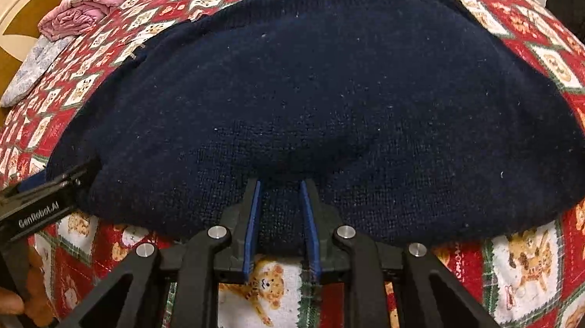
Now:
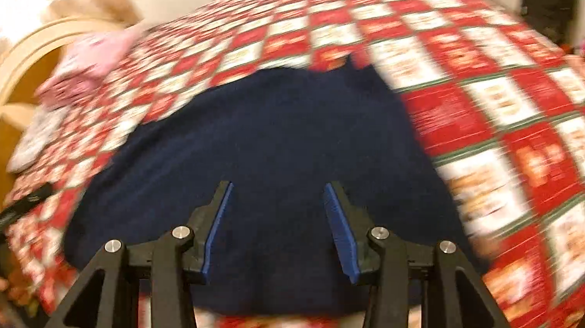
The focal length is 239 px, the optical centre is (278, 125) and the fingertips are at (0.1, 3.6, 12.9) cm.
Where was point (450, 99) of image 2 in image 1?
[521, 51]
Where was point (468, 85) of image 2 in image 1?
[531, 47]
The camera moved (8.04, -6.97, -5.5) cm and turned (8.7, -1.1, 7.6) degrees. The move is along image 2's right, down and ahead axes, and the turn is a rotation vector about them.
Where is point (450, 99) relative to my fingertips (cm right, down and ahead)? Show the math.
In image 1: (521, 51)
Lens distortion: too large to triangulate
Depth by eye ≈ 22.0 cm
Right of the camera ≈ 19.7 cm
Down from the camera ≈ -3.0 cm
From the fingertips = (right, down, depth) - fingertips = (19.7, -3.0, 22.0) - (0.1, 3.6, 12.9) = (19.6, -6.6, 9.1) cm
Between the fingers? no
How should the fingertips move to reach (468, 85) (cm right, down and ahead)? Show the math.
In image 1: (531, 47)
Lens distortion: too large to triangulate
Depth by eye ≈ 22.1 cm
Right of the camera ≈ 23.4 cm
Down from the camera ≈ -4.9 cm
From the fingertips = (right, down, depth) - fingertips = (23.4, -4.9, 22.1) - (0.1, 3.6, 12.9) = (23.3, -8.5, 9.2) cm
Between the fingers? no
